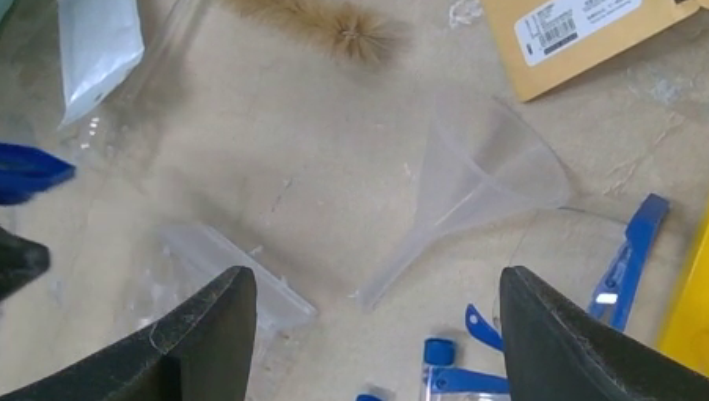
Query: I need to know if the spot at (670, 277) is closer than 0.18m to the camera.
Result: no
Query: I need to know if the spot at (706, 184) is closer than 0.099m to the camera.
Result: no
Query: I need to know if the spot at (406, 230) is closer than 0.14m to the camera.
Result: no
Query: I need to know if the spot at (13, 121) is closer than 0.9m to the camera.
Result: yes
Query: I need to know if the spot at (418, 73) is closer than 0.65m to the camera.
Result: yes
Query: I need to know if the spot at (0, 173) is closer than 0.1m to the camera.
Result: no
